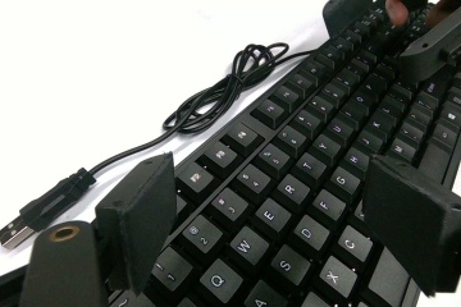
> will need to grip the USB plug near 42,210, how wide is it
roughly 12 millimeters
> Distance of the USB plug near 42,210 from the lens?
roughly 132 millimeters
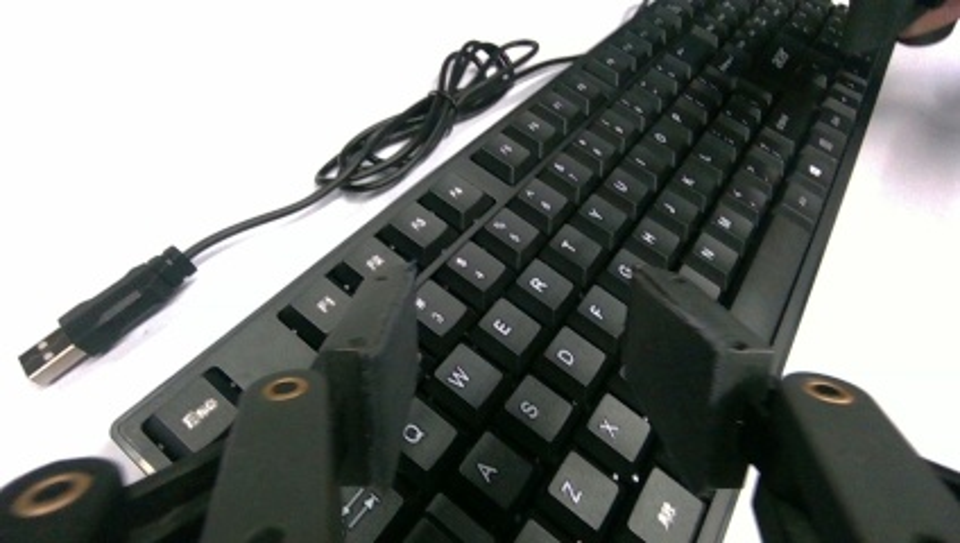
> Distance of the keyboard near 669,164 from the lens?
roughly 191 millimeters
